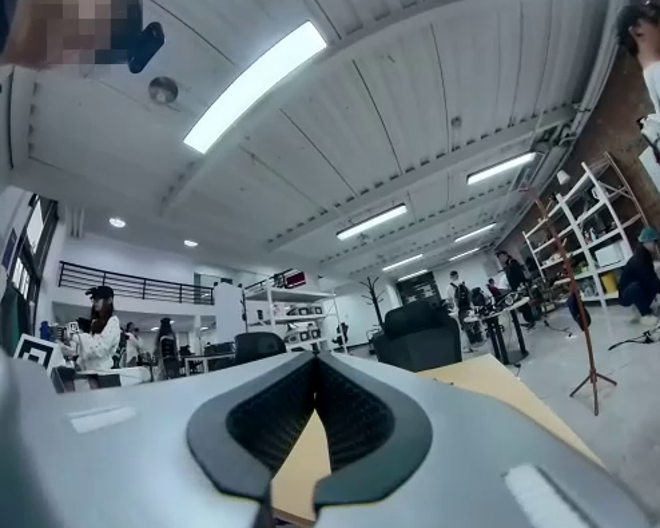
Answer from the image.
Which one is closer to the lens, the point at column 440, row 247 or the point at column 486, row 190, in this image?
1) the point at column 440, row 247 2) the point at column 486, row 190
-> 2
The point at column 492, row 269 — depth?
1) 8.62 metres 2) 4.11 metres 3) 18.08 metres 4) 37.89 metres
-> 2
How big is the depth gap between the point at column 193, row 207 and the point at column 289, row 151?
1) 1.11 metres 2) 0.59 metres 3) 0.32 metres
-> 3
